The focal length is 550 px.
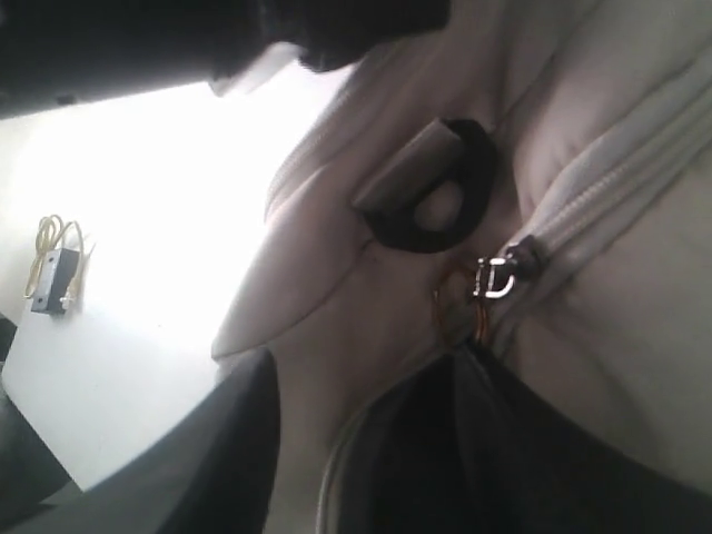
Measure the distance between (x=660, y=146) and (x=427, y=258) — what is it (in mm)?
70

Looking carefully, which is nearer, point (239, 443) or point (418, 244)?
point (239, 443)

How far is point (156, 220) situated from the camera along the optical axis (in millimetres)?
610

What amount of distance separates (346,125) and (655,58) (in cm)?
7.7

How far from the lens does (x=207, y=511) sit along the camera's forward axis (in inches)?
2.68

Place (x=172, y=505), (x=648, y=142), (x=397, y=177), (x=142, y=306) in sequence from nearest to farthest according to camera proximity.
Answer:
(x=172, y=505)
(x=648, y=142)
(x=397, y=177)
(x=142, y=306)

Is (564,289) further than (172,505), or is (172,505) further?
(564,289)

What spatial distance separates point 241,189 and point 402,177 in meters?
0.373

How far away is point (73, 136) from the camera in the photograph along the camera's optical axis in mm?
883

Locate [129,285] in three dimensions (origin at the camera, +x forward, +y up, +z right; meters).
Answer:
(0.610, -0.045, -0.249)

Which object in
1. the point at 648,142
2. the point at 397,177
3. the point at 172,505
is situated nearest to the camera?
the point at 172,505

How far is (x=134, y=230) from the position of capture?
2.100 ft

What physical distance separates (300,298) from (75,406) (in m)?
0.564

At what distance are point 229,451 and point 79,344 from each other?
65.8cm

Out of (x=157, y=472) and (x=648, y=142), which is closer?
(x=157, y=472)

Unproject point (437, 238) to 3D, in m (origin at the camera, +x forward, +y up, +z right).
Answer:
(0.159, 0.002, 0.024)

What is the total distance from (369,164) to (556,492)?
11.1cm

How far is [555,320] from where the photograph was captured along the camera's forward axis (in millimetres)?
137

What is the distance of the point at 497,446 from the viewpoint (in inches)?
3.35

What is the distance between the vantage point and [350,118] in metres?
0.156

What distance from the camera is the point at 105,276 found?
0.660m

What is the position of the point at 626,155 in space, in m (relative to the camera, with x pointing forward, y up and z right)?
(0.117, 0.019, 0.057)

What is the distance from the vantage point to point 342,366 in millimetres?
164
